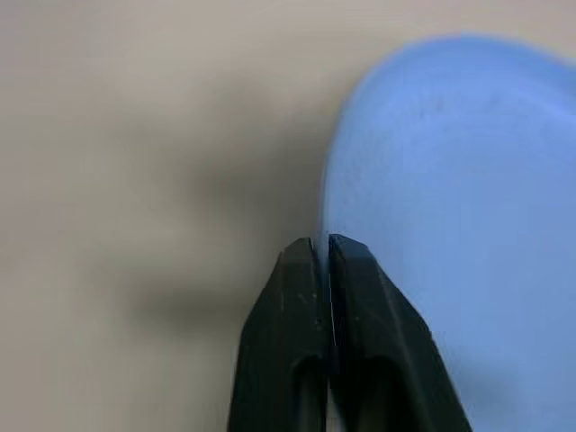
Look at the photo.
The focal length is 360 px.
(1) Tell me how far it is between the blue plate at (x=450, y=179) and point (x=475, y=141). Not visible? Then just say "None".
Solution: 2.5 centimeters.
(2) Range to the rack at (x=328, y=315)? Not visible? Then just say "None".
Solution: None
